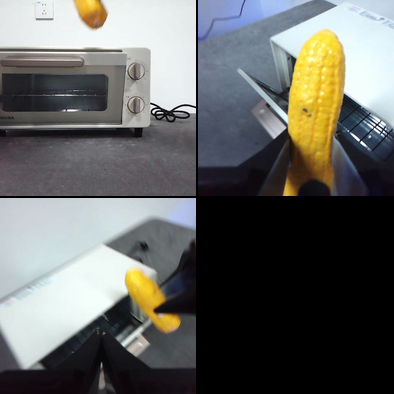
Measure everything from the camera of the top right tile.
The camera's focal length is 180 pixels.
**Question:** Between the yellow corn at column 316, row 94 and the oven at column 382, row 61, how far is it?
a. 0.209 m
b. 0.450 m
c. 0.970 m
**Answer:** a

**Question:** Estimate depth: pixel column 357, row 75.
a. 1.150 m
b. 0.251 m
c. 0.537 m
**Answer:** b

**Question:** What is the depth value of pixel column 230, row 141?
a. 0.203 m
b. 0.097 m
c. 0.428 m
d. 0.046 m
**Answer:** c

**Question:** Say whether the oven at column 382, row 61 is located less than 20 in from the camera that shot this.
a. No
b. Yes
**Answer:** b

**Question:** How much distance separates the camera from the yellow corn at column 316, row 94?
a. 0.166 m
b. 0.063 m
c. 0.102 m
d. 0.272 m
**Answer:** c

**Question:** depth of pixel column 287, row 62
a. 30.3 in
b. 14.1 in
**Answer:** b

